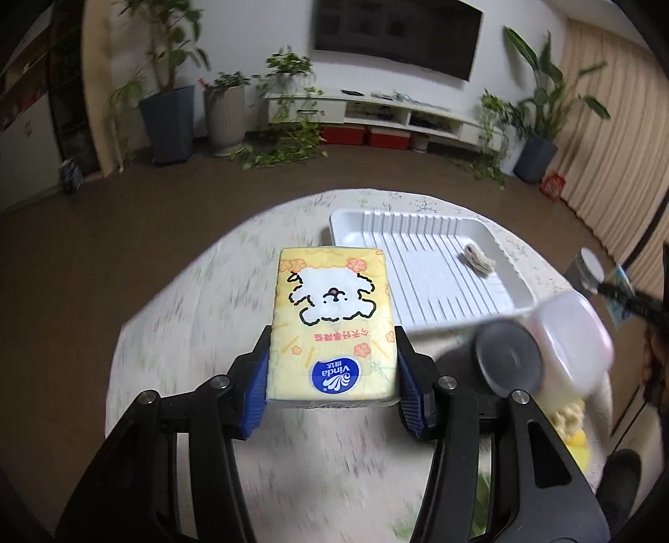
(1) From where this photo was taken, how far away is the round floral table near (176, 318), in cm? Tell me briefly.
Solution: The distance from the camera to the round floral table near (176, 318) is 24.2 centimetres.
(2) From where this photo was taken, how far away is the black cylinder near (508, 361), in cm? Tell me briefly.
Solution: The distance from the camera to the black cylinder near (508, 361) is 12.5 centimetres.
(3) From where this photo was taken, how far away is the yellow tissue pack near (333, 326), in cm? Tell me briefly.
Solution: The distance from the camera to the yellow tissue pack near (333, 326) is 10.3 centimetres.
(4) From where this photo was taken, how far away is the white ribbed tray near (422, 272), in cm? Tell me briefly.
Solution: The distance from the camera to the white ribbed tray near (422, 272) is 33.2 centimetres.
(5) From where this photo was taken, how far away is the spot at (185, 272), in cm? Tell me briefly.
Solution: The distance from the camera to the spot at (185, 272) is 28.8 centimetres.
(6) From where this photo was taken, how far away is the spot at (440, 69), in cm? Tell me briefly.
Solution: The distance from the camera to the spot at (440, 69) is 151.5 centimetres.
